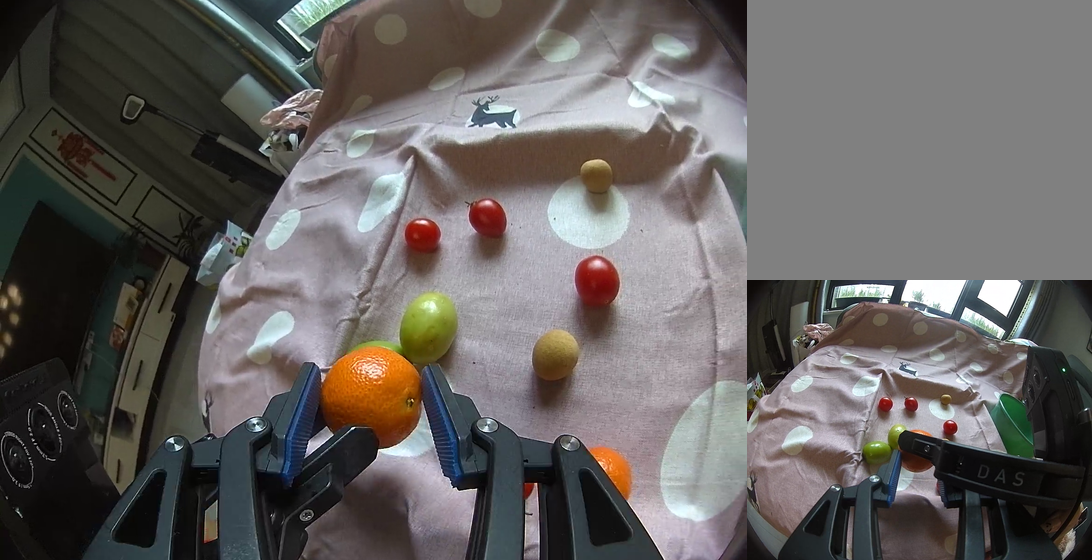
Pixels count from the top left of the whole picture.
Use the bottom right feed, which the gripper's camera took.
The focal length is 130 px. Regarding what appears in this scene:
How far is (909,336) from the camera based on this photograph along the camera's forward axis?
493 mm

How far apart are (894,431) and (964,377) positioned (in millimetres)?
372

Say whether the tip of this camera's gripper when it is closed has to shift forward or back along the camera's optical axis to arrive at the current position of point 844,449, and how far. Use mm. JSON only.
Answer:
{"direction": "forward", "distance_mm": 23}

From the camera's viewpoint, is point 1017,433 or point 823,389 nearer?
point 1017,433

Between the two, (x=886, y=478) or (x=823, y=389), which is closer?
(x=886, y=478)

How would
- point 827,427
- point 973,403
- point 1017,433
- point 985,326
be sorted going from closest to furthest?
point 827,427, point 1017,433, point 973,403, point 985,326

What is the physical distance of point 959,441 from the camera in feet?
0.852

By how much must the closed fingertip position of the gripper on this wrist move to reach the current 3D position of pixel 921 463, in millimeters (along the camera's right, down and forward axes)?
(2, 5, -12)

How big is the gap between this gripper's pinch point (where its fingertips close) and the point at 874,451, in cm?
7.0

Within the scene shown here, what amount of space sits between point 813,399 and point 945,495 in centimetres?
30.2

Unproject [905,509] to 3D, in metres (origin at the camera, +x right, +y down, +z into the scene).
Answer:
(-0.016, 0.102, 0.128)

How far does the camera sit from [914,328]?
482 millimetres

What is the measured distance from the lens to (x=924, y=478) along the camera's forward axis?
191 mm

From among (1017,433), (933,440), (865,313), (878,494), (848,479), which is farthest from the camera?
(865,313)

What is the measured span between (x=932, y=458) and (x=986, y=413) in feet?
0.894

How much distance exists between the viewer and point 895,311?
1.430ft

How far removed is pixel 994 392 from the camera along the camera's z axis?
1.576ft

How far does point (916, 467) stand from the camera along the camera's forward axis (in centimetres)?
11.9

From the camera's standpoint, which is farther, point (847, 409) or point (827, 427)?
point (847, 409)

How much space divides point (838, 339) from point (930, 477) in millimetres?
633

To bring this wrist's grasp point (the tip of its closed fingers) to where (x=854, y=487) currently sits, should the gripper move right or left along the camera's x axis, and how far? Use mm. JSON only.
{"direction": "left", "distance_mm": 44}

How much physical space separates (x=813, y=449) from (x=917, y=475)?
165 mm

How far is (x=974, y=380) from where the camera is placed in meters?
0.484

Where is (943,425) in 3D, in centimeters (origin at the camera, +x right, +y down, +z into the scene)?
(4.7, 0.9, 26.2)

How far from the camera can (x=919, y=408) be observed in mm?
296

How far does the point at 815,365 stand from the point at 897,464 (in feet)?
1.312

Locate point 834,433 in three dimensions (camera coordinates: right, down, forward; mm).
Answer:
(-140, 21, 183)
